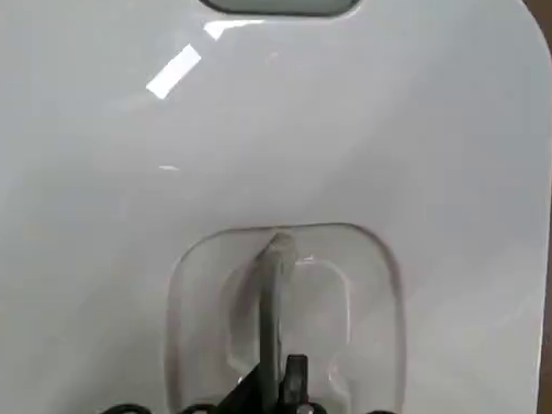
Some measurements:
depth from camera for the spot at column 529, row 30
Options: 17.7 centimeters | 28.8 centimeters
17.7 centimeters
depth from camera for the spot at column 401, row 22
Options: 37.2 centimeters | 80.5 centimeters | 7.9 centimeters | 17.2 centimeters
17.2 centimeters
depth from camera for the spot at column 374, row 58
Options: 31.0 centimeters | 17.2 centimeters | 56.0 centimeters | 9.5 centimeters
17.2 centimeters
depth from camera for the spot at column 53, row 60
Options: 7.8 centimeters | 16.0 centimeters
16.0 centimeters
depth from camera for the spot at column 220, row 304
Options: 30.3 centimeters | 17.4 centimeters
17.4 centimeters
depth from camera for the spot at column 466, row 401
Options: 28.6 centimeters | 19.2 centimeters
19.2 centimeters
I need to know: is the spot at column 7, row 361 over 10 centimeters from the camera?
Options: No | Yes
Yes
